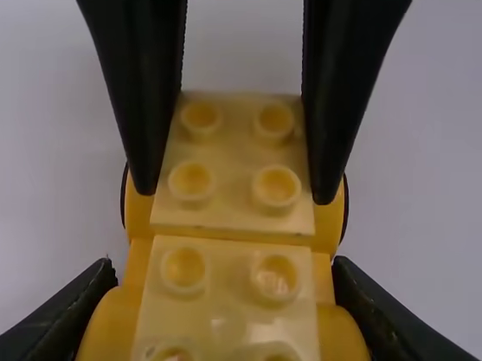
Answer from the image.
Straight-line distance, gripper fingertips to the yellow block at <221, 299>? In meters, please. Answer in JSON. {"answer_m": 0.039}
